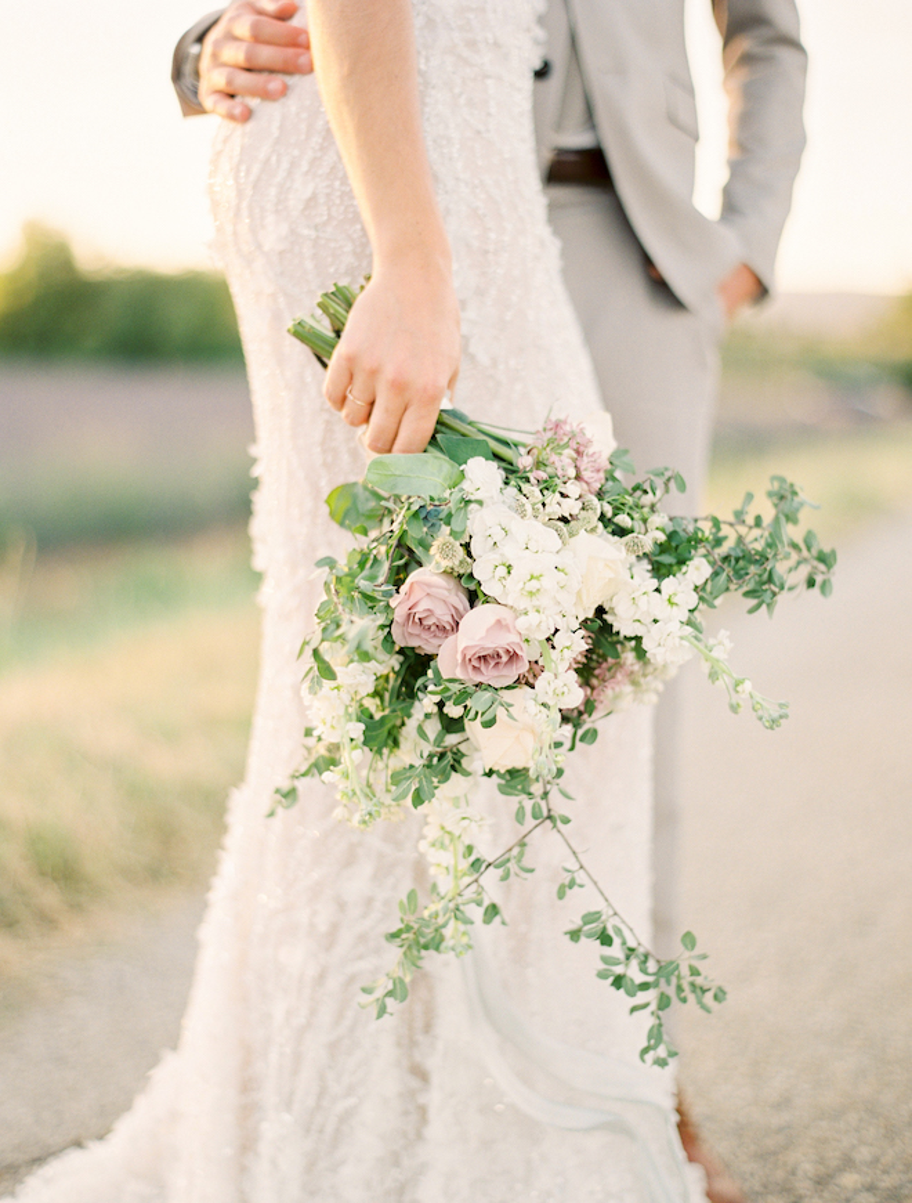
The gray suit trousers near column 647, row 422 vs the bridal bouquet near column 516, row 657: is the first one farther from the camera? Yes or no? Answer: Yes
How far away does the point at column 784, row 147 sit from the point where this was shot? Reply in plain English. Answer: Maybe 139 centimetres.
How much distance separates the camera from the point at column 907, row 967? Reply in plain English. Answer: I'd say 181 centimetres.
